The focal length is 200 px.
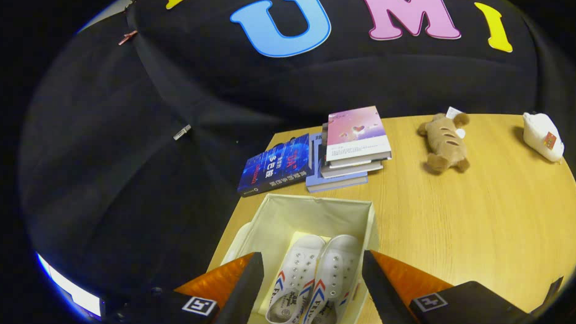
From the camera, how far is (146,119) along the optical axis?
0.764m

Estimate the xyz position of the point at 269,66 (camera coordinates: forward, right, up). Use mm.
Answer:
(694, -82, 420)

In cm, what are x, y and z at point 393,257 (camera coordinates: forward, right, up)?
(31.7, 20.5, -21.6)

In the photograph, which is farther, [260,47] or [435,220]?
[260,47]

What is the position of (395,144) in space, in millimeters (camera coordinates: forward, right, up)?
(577, 339, 70)

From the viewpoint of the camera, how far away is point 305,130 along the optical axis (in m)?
0.849

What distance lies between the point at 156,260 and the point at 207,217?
39.5 cm

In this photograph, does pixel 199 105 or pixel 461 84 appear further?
pixel 199 105

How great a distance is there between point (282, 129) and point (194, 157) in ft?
1.585

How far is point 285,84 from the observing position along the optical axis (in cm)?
74.0

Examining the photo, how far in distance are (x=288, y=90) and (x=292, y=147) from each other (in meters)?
0.291

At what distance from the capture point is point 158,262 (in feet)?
2.188

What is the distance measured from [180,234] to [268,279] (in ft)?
2.192

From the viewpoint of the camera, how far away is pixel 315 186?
54.1cm

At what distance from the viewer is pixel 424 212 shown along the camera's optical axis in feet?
1.183

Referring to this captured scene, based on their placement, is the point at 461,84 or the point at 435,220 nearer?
the point at 435,220

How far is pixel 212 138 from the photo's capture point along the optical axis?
3.317 ft

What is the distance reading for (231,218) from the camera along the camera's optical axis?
634 millimetres

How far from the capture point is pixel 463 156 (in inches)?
14.59

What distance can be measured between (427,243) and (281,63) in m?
0.776

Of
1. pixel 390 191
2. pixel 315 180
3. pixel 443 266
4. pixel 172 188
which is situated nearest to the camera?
pixel 443 266

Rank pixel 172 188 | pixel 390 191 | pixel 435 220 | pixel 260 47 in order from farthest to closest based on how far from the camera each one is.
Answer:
pixel 172 188
pixel 260 47
pixel 390 191
pixel 435 220

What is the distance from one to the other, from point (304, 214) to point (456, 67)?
752 millimetres
